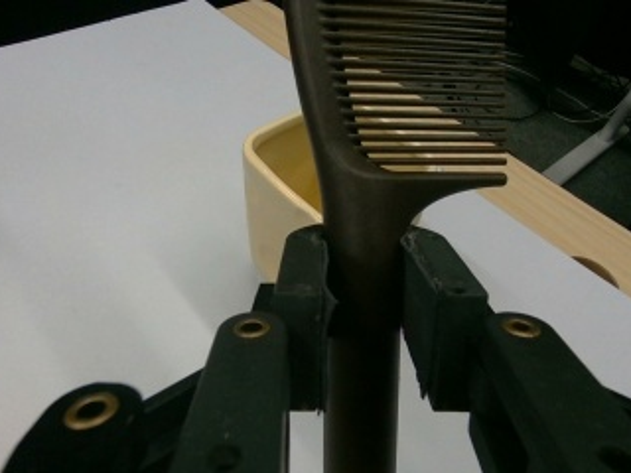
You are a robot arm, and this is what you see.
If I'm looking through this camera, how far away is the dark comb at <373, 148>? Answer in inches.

~3.7 in

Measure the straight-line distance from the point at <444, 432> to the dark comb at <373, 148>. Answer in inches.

~8.1 in

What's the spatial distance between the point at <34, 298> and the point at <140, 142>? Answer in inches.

~6.2 in

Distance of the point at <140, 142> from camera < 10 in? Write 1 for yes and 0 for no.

0

